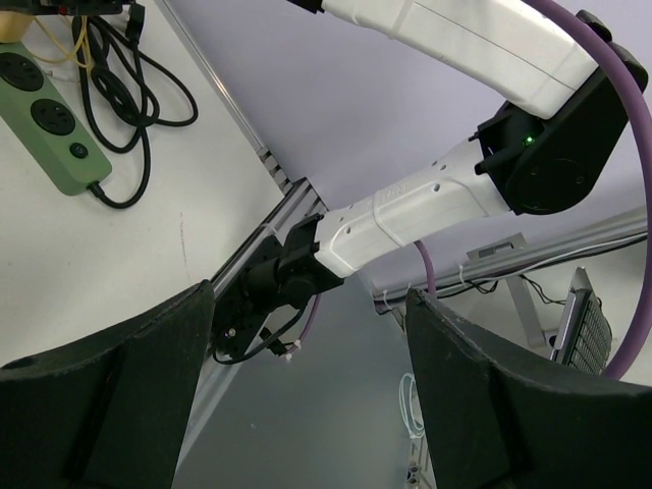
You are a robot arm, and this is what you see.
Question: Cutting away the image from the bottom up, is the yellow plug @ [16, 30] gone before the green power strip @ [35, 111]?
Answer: no

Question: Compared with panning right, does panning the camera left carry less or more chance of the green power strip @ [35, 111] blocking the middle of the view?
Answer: more

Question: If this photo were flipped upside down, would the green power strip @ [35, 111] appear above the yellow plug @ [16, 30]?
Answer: yes

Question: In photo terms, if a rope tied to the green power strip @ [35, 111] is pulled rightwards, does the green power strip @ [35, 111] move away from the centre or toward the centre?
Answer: toward the centre

